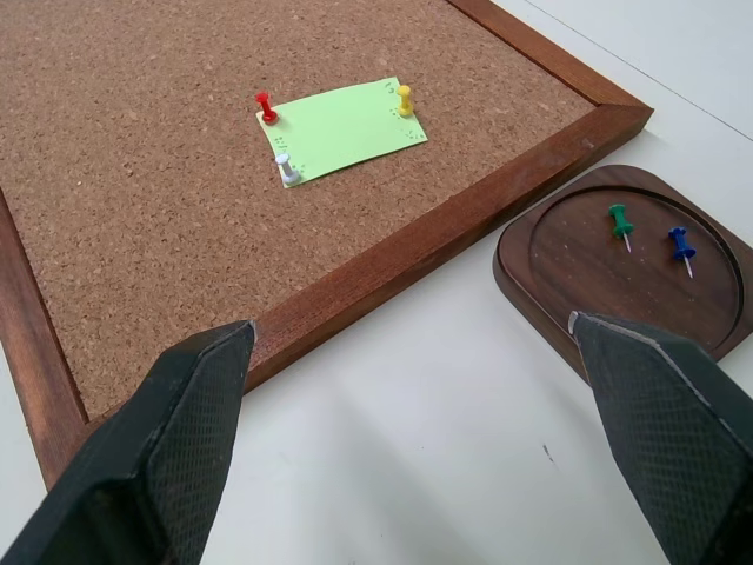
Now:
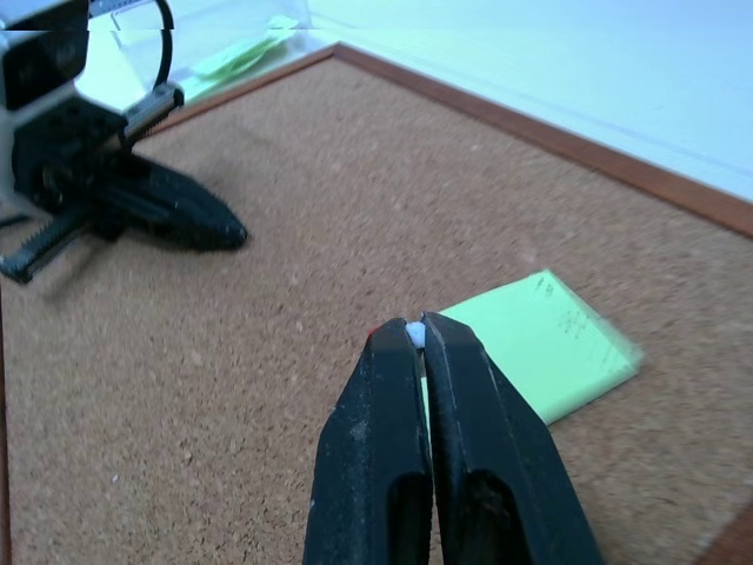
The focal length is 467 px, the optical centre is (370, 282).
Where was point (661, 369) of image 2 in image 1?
[442, 131]
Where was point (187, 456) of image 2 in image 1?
[129, 171]
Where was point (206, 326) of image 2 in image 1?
[139, 95]
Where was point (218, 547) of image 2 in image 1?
[152, 216]
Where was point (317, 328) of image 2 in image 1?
[223, 99]
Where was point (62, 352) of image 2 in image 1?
[24, 108]
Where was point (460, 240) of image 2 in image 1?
[337, 46]
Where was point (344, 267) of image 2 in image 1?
[247, 60]
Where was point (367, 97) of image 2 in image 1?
out of view
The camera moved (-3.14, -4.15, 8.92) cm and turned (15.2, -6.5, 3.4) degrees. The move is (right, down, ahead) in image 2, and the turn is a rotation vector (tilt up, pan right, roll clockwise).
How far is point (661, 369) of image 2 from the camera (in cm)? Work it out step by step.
In image 1: (442, 131)
Lens distortion: small
Corrected for the turn = (442, 131) rotated by (-15.2, 6.5, -3.4) degrees = (487, 253)
Disparity in x = 487 - 661 = -174 px
Pixels from centre = 487 - 370 = 117 px
Depth = (focal length * move right - pixels from centre * move ahead) / disparity = (467 * (-3.14) - 117 * 8.92) / (-174) = (-1466.38 - 1043.64) / (-174) = -2510.02 / (-174) = 14.4 cm
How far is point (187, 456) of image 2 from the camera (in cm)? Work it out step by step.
In image 1: (129, 171)
Lens distortion: small
Corrected for the turn = (129, 171) rotated by (-15.2, 6.5, -3.4) degrees = (195, 311)
Disparity in y = 311 - 456 = -145 px
Pixels from centre = 311 - 282 = 29 px
Depth = (focal length * move down - pixels from centre * move ahead) / disparity = (467 * (-4.15) - 29 * 8.92) / (-145) = (-1938.05 - 258.68) / (-145) = -2196.73 / (-145) = 15.1 cm
